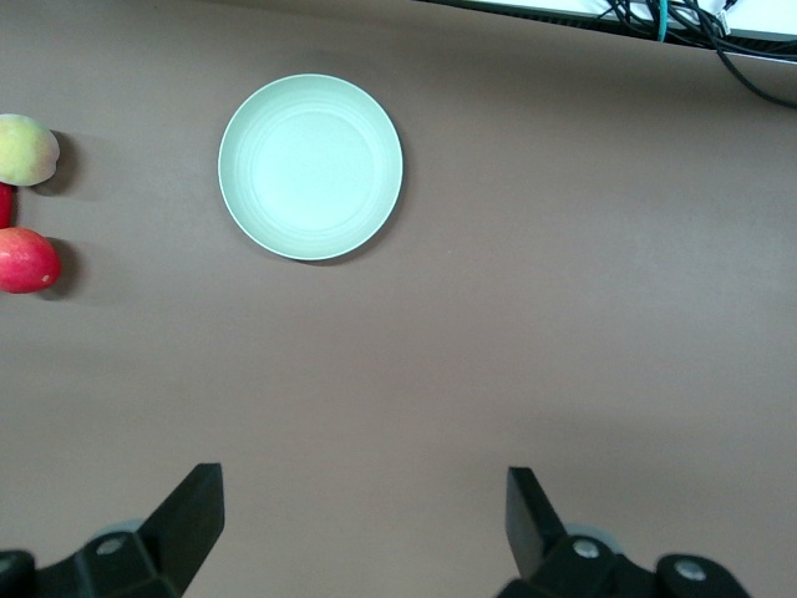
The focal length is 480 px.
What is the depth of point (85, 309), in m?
0.63
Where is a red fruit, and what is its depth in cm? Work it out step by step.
Location: (29, 258)
Edges: (30, 231), (30, 292)
Apparent size = 292 − 231 = 61 px
Physical size ≈ 7.4 cm
Distance from the camera = focal length × physical size / apparent size = 480 × 7.4 / 61 = 58.2 cm
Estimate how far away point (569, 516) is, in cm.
62.7
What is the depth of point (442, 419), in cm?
62.4
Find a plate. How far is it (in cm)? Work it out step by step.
Location: (311, 162)
Edges: (245, 101), (375, 232)
Apparent size = √((375 − 245)² + (232 − 101)²) = 185 px
Physical size ≈ 22.7 cm
Distance from the camera = focal length × physical size / apparent size = 480 × 22.7 / 185 = 58.9 cm
